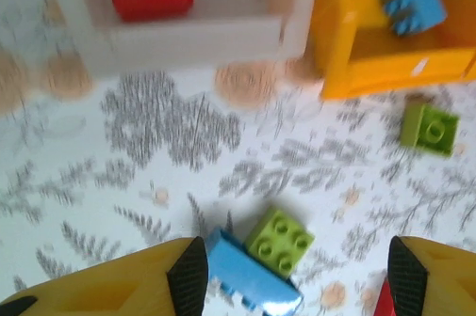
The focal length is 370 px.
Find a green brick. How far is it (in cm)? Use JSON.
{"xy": [280, 241], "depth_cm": 22.6}
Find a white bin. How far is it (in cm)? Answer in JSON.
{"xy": [188, 45], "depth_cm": 19.7}
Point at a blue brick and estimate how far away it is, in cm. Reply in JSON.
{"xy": [254, 275], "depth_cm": 21.0}
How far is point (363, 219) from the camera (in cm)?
26.3
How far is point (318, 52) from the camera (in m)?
0.236
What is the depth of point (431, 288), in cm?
6.7
